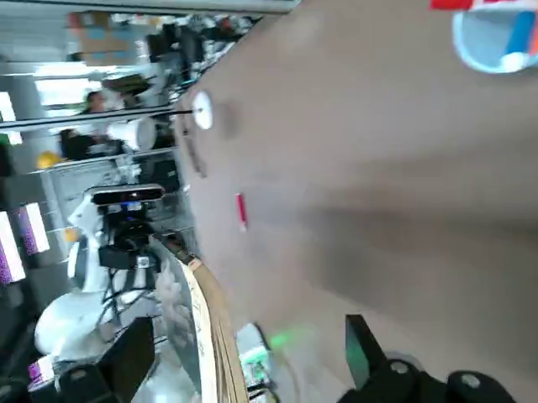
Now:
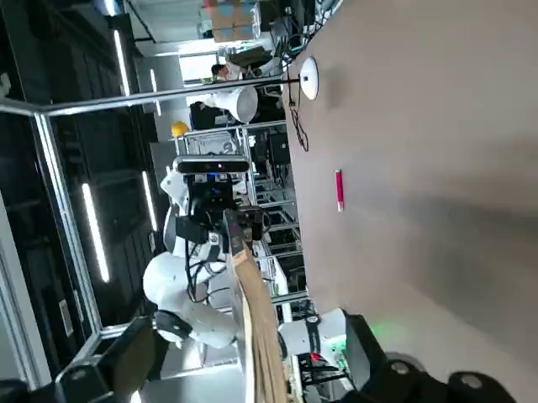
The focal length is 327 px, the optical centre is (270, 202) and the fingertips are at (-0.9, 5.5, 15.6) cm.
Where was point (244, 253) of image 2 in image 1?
[196, 261]
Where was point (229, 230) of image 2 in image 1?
[169, 248]
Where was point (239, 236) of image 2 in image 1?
[182, 251]
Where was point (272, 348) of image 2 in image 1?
[231, 348]
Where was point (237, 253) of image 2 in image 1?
[189, 262]
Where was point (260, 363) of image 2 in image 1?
[221, 363]
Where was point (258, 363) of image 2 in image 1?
[219, 362]
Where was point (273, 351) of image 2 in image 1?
[232, 351]
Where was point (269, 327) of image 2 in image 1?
[230, 322]
